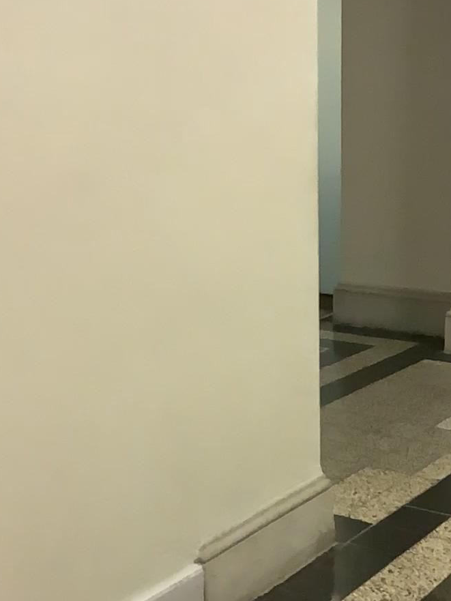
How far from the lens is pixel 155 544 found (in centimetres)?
292

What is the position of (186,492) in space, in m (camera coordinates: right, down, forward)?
(-0.11, 0.54, 3.02)

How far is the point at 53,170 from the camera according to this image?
250cm

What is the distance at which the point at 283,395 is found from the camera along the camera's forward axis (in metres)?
3.42

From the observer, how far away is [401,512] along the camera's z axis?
382 cm

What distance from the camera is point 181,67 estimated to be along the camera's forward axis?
282 centimetres

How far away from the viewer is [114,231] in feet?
8.80

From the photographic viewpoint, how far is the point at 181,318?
2930 mm

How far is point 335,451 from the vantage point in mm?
4431

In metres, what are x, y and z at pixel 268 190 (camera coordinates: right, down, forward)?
(0.13, -0.32, 3.23)

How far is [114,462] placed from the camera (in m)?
2.76
